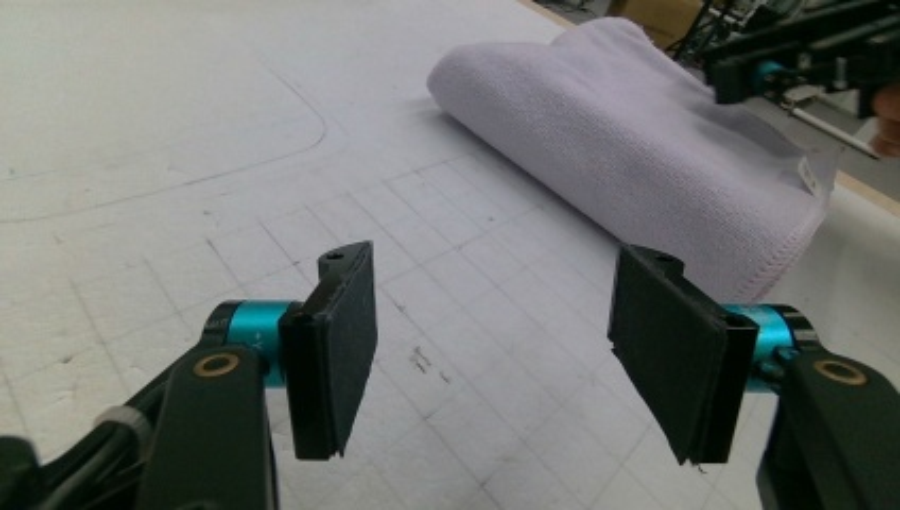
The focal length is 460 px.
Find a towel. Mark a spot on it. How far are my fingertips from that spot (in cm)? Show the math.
Where the fingertips would meet: at (489, 285), depth ~ 11.4 cm
Towel: at (637, 139), depth ~ 20.2 cm
Forward = object depth - fingertip depth = 20.2 - 11.4 = 8.8 cm
Right of the fingertips ~ 7.3 cm
Down from the fingertips ~ -5.8 cm
Total distance = sqrt(forward**2 + right**2 + down**2) = sqrt(8.8**2 + 7.3**2 + (-5.8)**2) = 12.8 cm
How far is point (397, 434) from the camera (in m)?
0.13
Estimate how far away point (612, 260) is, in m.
0.21
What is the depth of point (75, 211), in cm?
15.4
